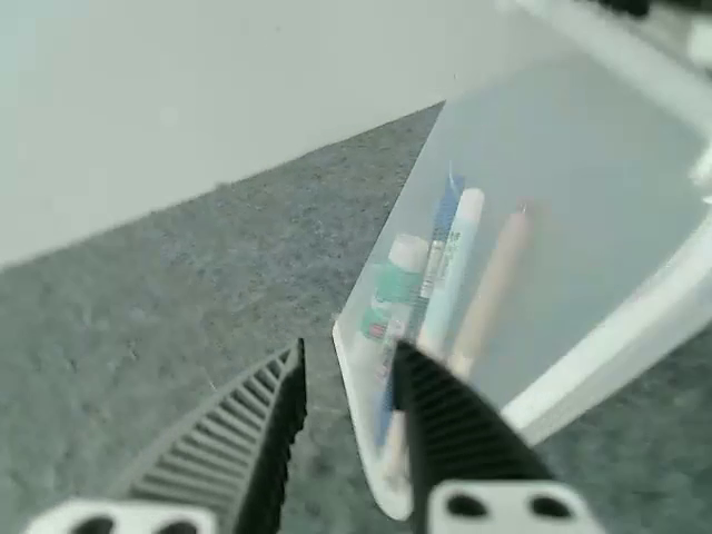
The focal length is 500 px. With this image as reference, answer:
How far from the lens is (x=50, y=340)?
34.9 cm

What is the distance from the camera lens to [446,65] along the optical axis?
61.6 cm

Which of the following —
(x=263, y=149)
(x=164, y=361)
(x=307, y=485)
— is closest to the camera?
(x=307, y=485)

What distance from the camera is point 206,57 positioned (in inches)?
17.26

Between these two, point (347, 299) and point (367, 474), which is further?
point (347, 299)

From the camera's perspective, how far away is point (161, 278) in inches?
15.43

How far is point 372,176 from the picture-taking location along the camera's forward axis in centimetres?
48.9

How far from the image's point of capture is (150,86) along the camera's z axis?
0.42m

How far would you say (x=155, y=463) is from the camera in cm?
8.6

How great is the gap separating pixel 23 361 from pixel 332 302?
209 mm

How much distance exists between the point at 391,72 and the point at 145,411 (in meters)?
0.44

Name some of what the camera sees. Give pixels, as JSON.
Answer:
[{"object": "pouch", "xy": [601, 189]}]

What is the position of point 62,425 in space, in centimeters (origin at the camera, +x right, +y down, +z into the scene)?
(-17.2, 9.1, 29.7)

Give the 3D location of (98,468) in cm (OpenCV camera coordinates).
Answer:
(-13.9, 10.7, 27.2)

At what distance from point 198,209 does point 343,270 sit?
16.8 centimetres

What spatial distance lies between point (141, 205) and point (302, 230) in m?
0.16

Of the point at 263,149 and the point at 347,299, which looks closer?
the point at 347,299

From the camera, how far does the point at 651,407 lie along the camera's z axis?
0.28 metres
